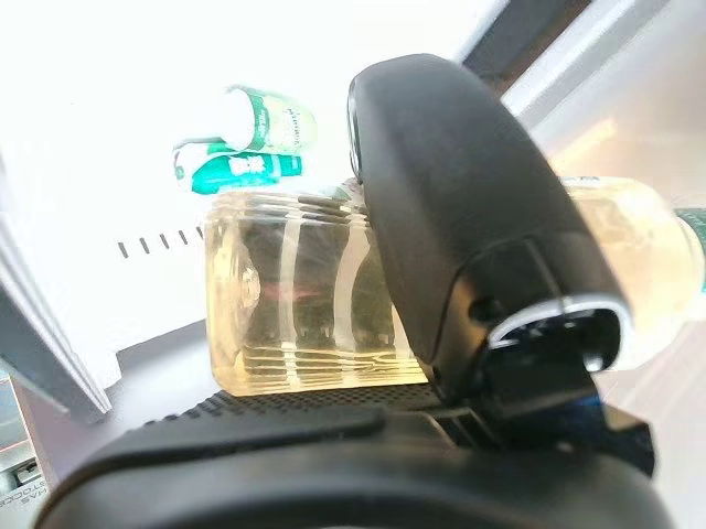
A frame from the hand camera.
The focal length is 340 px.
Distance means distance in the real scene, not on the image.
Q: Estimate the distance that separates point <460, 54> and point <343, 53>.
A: 140 millimeters
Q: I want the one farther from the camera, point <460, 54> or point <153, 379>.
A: point <153, 379>
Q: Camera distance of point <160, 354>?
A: 548 millimeters
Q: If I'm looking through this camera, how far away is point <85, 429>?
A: 467 millimeters
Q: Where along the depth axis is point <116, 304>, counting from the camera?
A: 476 millimeters
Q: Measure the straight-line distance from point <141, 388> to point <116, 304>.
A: 139 millimeters
